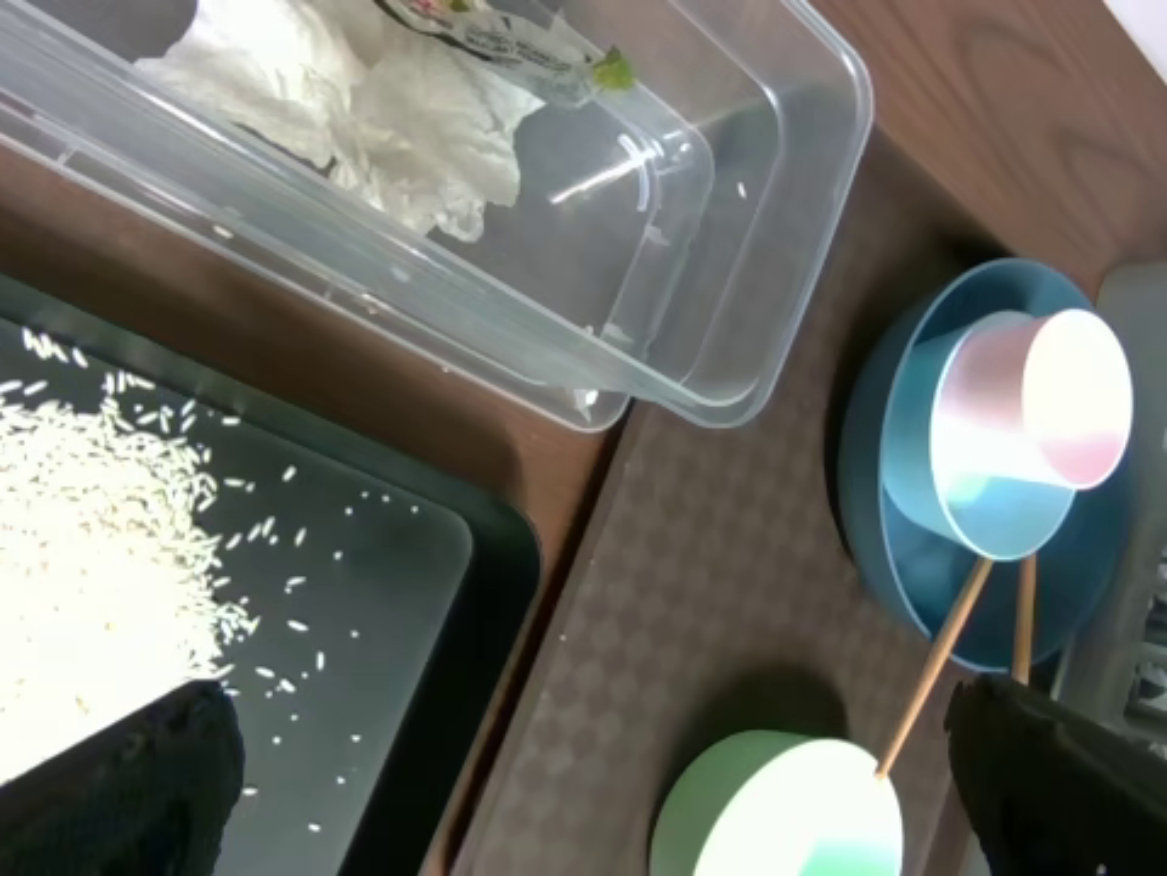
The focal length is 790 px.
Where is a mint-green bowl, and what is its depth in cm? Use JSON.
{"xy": [781, 806], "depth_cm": 36.9}
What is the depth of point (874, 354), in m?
0.381
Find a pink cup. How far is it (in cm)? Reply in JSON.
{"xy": [1034, 412], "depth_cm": 32.0}
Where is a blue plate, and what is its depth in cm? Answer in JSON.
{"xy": [985, 293], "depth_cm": 38.7}
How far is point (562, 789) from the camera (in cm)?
32.3
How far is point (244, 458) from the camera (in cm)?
26.0
